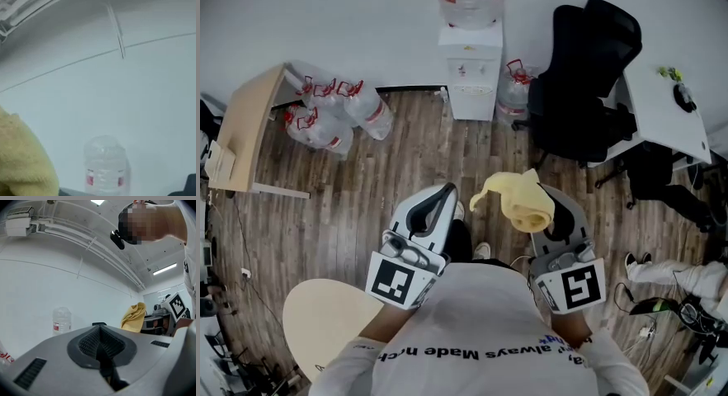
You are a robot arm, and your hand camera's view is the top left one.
Prompt: Does the gap between the lens and point (22, 164) exceed 0.04 m?
[A] Yes
[B] No
Response: A

Prompt: Check if the cloth at (5, 173) is closer to camera than the bottle at (109, 169).
[A] Yes
[B] No
Response: A

Prompt: Say whether point (20, 160) is located less than 0.03 m from the camera that shot this.
[A] No
[B] Yes
Response: A

Prompt: How far from the camera would you say point (141, 41) is?
[A] 2.335 m
[B] 1.213 m
Response: B

